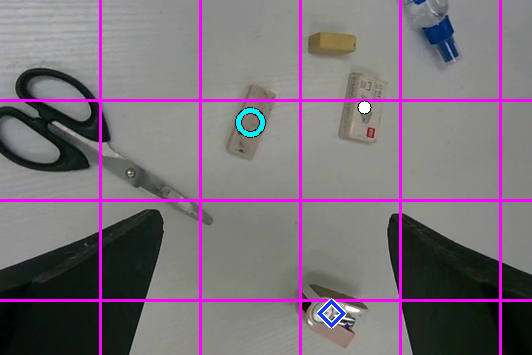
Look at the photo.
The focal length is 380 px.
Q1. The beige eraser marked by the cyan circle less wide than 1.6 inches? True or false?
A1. true

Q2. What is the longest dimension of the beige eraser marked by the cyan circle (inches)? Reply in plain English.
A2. 2.2 inches end to end.

